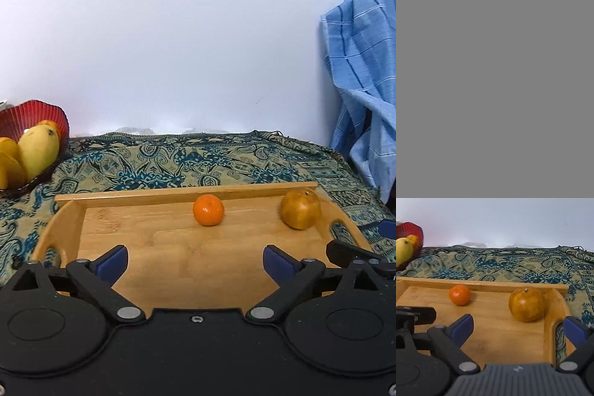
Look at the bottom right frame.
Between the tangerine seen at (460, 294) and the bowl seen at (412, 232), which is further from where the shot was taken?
The bowl.
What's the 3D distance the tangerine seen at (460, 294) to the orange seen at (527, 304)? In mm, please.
Roughly 118 mm.
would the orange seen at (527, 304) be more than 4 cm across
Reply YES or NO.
YES.
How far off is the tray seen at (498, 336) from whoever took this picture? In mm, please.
Roughly 231 mm.
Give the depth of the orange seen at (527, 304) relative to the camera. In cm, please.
Roughly 23.2 cm.
